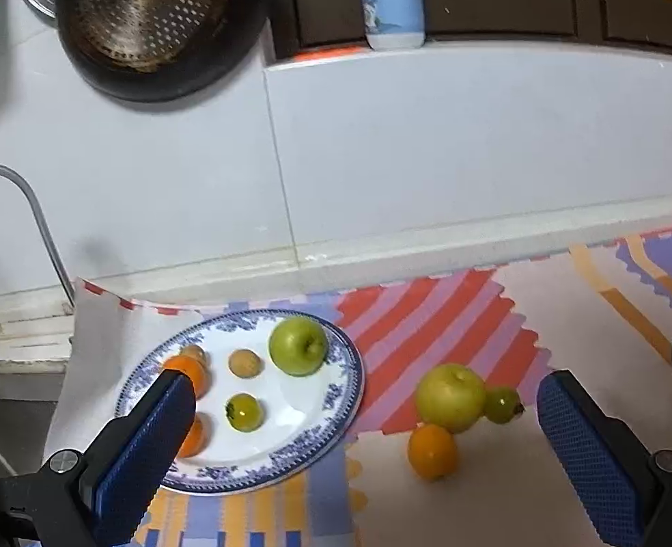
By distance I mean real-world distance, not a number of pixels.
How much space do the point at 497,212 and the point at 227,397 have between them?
0.34 meters

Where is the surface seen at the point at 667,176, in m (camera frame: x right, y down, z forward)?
(0.435, -0.124, 0.416)

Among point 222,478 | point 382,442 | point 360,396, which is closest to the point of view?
point 222,478

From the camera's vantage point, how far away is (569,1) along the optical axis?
1.222ft

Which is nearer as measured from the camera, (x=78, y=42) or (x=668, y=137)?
(x=78, y=42)

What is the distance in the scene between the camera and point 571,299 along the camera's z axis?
385 millimetres

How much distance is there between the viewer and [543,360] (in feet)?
1.05

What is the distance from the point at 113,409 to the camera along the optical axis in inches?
13.64

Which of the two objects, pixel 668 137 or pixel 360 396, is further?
pixel 668 137

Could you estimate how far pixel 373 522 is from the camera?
8.92 inches

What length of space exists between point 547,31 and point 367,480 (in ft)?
1.65

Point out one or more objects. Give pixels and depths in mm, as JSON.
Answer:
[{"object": "small green fruit", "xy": [243, 411], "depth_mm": 297}, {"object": "mat", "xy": [438, 541], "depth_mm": 207}, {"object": "green apple", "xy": [297, 344], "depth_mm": 337}]

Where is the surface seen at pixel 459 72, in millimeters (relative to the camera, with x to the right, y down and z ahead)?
(117, -194, 360)

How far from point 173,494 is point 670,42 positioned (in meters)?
0.77

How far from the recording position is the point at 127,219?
1.380ft

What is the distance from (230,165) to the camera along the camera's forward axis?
0.40 meters

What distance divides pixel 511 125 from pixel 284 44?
10.09 inches

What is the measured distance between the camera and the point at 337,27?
397 millimetres
